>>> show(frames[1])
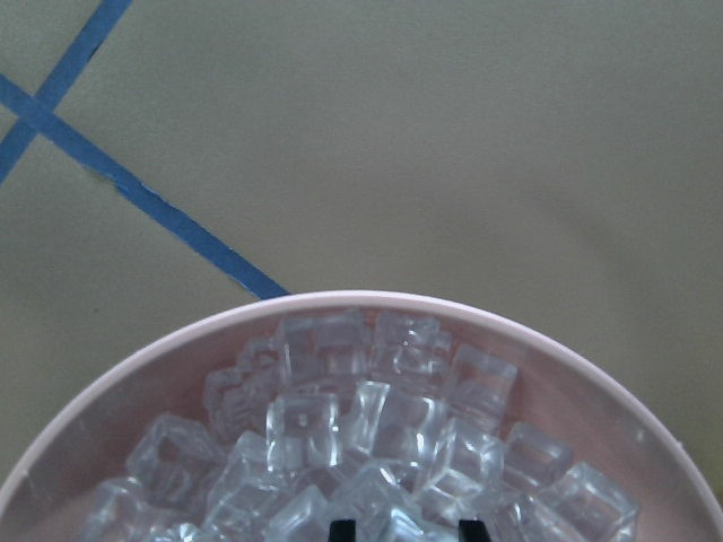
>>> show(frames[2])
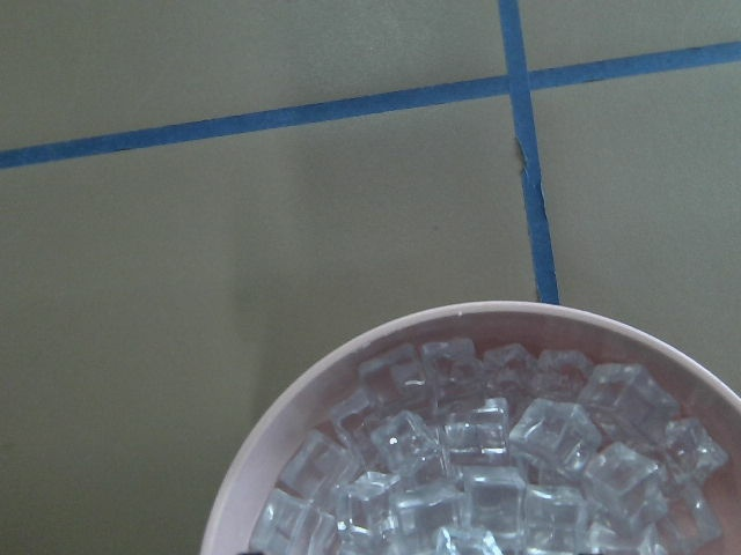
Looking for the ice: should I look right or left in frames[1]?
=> left
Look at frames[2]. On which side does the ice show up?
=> right
